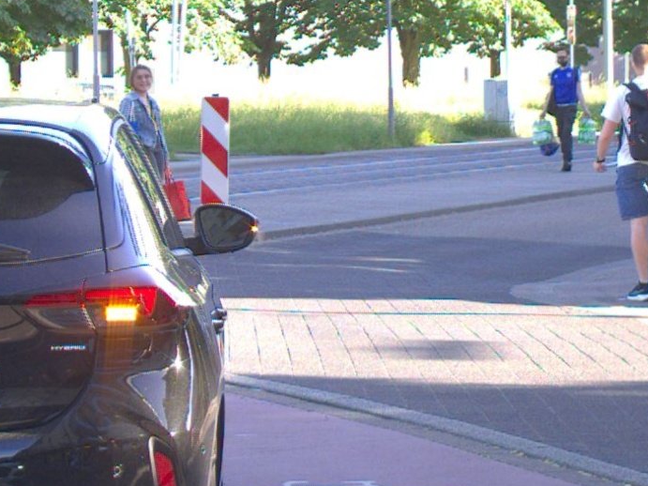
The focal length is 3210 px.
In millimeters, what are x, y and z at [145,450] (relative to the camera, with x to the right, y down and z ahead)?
(-412, 477, 7435)

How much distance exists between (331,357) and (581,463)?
4454 millimetres

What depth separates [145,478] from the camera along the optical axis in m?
7.40

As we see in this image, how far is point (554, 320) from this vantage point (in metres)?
20.3

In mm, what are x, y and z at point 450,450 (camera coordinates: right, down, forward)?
(507, 825, 12937)

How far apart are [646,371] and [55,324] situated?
31.0ft

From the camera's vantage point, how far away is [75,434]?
24.5ft

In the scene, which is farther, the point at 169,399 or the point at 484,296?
the point at 484,296

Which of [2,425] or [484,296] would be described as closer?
[2,425]

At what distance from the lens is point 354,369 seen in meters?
16.4

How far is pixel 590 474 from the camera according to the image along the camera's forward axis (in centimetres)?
1232

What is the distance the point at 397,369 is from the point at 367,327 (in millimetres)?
2709

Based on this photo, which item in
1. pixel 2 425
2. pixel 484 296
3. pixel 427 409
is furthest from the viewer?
pixel 484 296

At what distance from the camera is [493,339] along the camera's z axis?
60.4ft

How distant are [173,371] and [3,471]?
1.51 ft

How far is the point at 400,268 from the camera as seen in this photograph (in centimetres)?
2596

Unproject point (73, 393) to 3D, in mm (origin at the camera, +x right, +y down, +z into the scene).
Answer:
(-576, 343, 7386)

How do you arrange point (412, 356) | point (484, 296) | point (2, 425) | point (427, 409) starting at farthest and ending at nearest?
point (484, 296) → point (412, 356) → point (427, 409) → point (2, 425)

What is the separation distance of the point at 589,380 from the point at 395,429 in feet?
7.75

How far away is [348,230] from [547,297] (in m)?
8.08

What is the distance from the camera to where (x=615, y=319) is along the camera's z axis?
20.3 m

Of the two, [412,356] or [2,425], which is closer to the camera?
[2,425]

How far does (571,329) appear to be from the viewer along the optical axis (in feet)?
64.2
